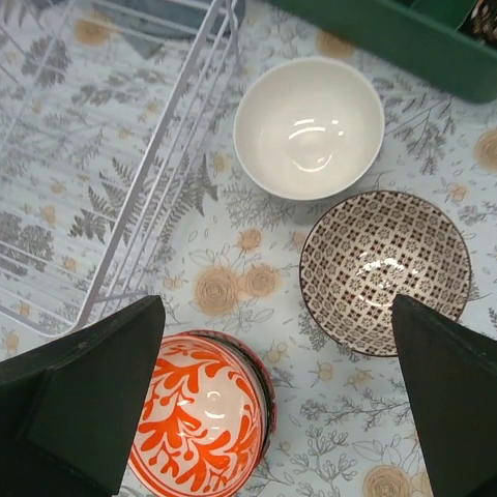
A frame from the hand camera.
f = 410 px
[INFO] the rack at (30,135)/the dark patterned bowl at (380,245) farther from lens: the rack
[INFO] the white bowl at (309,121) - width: 4.6 in
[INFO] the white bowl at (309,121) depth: 14.5 in
